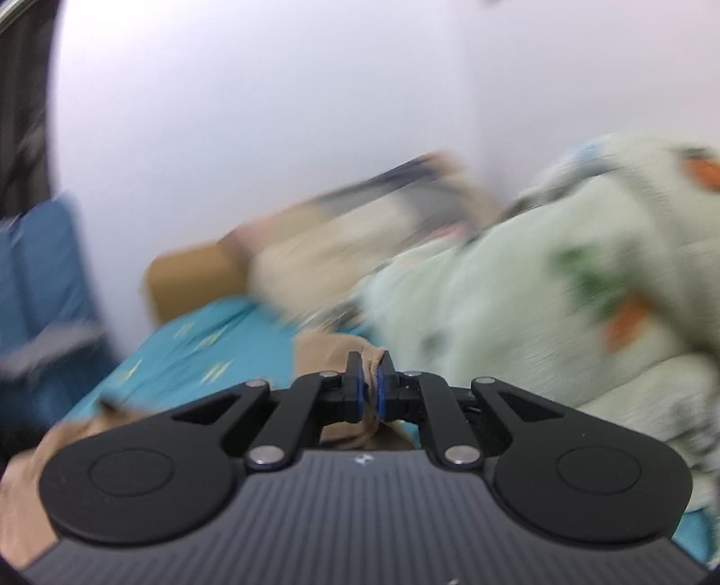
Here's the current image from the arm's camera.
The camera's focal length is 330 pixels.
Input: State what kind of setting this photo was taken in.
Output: It appears to be indoors, at a bed in a room with plain pale walls.
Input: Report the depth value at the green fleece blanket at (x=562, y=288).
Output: 0.188 m from the camera.
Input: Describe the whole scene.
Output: A black gripper with a ribbed grey body fills the bottom of the view, with its fingers close together near the middle. Beyond it, slightly blurred, are a teal sheet, a bunched pale green blanket with orange and green patches, and some beige and patterned fabric. Plain pale walls rise behind, and something blue stands at the left.
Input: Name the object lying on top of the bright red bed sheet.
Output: The sheet is teal blue, not red; a pale green blanket is on it.
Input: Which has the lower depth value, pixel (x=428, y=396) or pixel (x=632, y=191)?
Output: Pixel (x=428, y=396) is closer to the camera.
